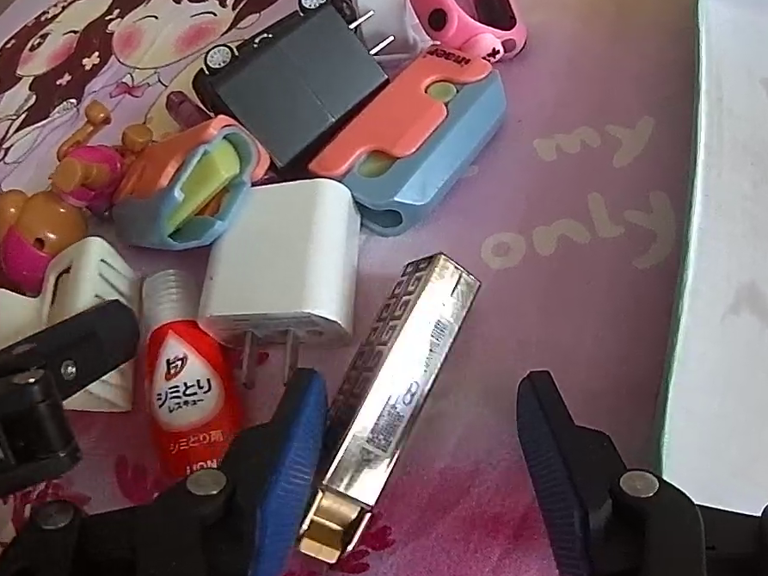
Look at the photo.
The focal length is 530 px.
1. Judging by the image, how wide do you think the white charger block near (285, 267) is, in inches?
1.6 inches.
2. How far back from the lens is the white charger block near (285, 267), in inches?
5.3 inches.
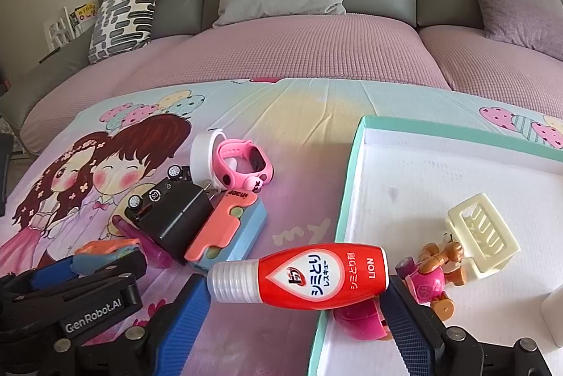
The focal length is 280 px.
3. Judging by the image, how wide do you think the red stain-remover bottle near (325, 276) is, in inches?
1.0 inches.
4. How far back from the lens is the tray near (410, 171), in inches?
8.6 inches.
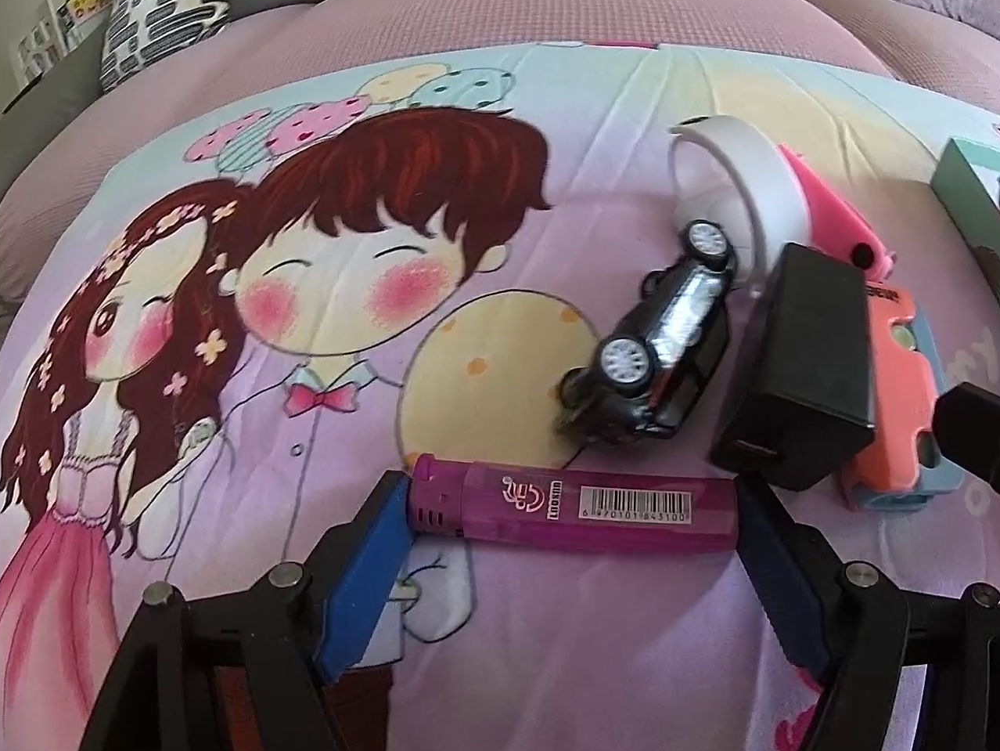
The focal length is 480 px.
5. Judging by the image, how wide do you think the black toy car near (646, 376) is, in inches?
1.0 inches.
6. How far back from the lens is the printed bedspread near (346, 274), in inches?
6.1 inches.
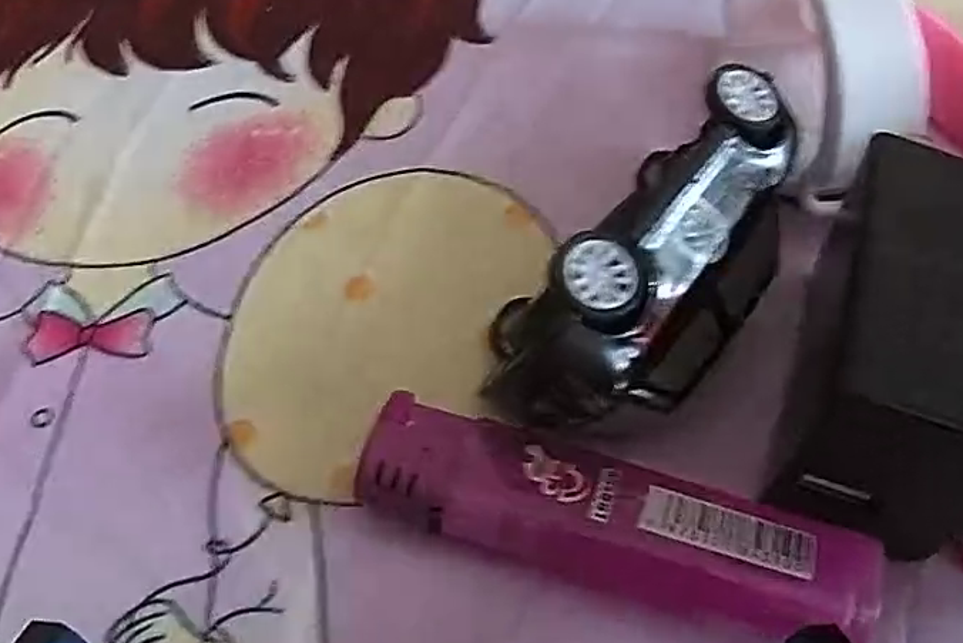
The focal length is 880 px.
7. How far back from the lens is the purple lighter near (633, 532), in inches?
4.5 inches.
